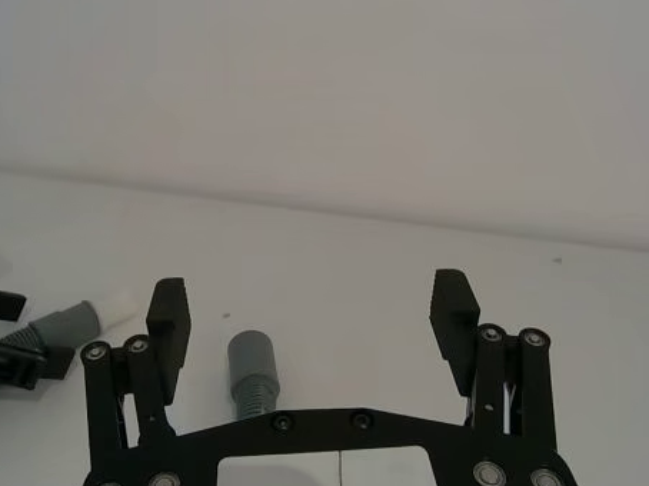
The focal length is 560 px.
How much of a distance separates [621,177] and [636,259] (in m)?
0.080

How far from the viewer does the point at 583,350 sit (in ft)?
1.296

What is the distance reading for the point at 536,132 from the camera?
1.461 feet

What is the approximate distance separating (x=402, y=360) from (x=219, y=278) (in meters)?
0.150

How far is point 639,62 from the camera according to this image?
1.333 ft

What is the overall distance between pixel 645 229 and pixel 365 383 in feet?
0.964

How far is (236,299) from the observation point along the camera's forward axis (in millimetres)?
409

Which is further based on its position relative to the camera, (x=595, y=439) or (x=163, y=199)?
(x=163, y=199)

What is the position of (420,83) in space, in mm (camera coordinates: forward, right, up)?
(434, 73, 123)

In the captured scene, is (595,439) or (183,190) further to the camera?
(183,190)

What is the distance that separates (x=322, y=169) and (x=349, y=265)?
9.4 cm

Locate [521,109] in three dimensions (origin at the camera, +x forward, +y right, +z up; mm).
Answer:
(436, 150, 103)

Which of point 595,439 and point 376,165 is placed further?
point 376,165

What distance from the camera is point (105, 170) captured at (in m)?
0.539

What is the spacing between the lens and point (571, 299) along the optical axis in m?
0.439

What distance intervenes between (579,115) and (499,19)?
0.098 meters

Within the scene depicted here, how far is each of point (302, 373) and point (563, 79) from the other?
11.20 inches

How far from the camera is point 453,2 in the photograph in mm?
396

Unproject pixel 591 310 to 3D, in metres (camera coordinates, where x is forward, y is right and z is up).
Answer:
(0.430, 0.198, -0.051)

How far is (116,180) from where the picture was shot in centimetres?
54.3

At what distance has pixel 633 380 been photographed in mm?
376
